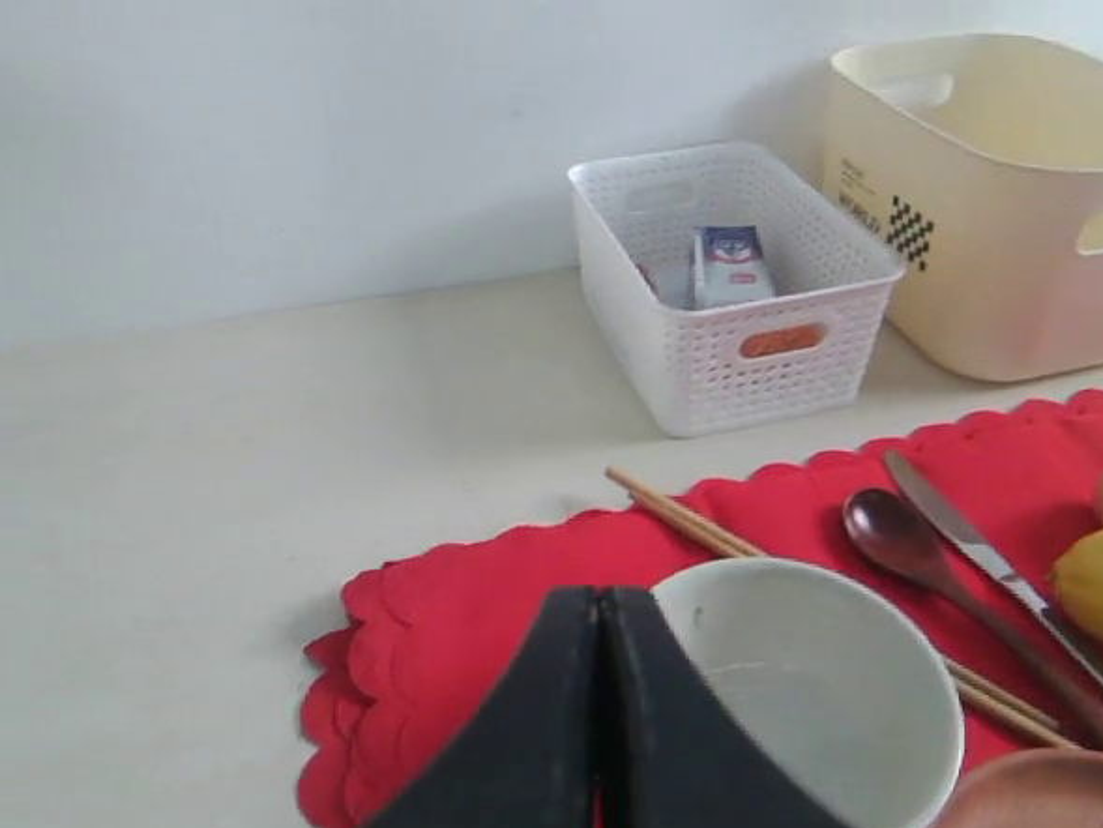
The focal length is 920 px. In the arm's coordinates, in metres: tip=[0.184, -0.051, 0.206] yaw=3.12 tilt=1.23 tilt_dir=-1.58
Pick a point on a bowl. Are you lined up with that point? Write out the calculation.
Bowl: pixel (843, 692)
Going straight down, the gripper lands: below the image
Gap right in the image ~ 0.094 m
Gap up in the image ~ 0.143 m
Image right, in the arm's axes = (cos(yaw), sin(yaw)) = (cos(3.12), sin(3.12)) = (-1.000, 0.022)
Image up, in the arm's axes = (-sin(yaw), cos(yaw)) = (-0.022, -1.000)
Move = gap right * image right + gap up * image up = 0.094 * (-1.000, 0.022) + 0.143 * (-0.022, -1.000) = (-0.097, -0.141) m
Goal = tip + move = (0.184, -0.051) + (-0.097, -0.141) = (0.087, -0.192) m
Length of the move = sqrt((-0.097)**2 + (-0.141)**2) = 0.171 m
Lined up (within 0.02 m)? 0.171 >= 0.02, so no
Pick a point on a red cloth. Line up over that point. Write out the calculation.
Red cloth: pixel (442, 617)
Going straight down, the gripper lands: below the image
Gap right in the image ~ -0.077 m
Gap up in the image ~ 0.190 m
Image right, in the arm's axes = (cos(yaw), sin(yaw)) = (cos(3.12), sin(3.12)) = (-1.000, 0.022)
Image up, in the arm's axes = (-sin(yaw), cos(yaw)) = (-0.022, -1.000)
Move = gap right * image right + gap up * image up = -0.077 * (-1.000, 0.022) + 0.190 * (-0.022, -1.000) = (0.073, -0.192) m
Goal = tip + move = (0.184, -0.051) + (0.073, -0.192) = (0.257, -0.243) m
Length of the move = sqrt(0.073**2 + (-0.192)**2) = 0.205 m
Lined up to begin with (within 0.02 m)? 0.205 >= 0.02, so no
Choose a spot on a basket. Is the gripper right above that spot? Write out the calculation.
Basket: pixel (755, 364)
Going straight down, the gripper lands: below the image
Gap right in the image ~ 0.083 m
Gap up in the image ~ 0.340 m
Image right, in the arm's axes = (cos(yaw), sin(yaw)) = (cos(3.12), sin(3.12)) = (-1.000, 0.022)
Image up, in the arm's axes = (-sin(yaw), cos(yaw)) = (-0.022, -1.000)
Move = gap right * image right + gap up * image up = 0.083 * (-1.000, 0.022) + 0.340 * (-0.022, -1.000) = (-0.090, -0.338) m
Goal = tip + move = (0.184, -0.051) + (-0.090, -0.338) = (0.094, -0.389) m
Length of the move = sqrt((-0.090)**2 + (-0.338)**2) = 0.350 m
Lined up (within 0.02 m)? 0.350 >= 0.02, so no
